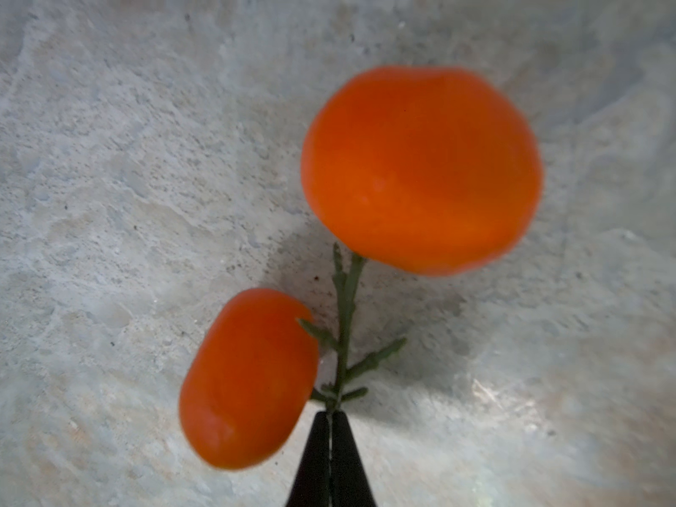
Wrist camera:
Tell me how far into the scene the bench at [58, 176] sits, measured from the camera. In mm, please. 104
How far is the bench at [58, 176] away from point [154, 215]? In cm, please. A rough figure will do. 4
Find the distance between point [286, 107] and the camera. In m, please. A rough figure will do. 0.08
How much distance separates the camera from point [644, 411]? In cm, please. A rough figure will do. 8
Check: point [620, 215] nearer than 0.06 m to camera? no
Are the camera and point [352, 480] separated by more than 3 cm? yes
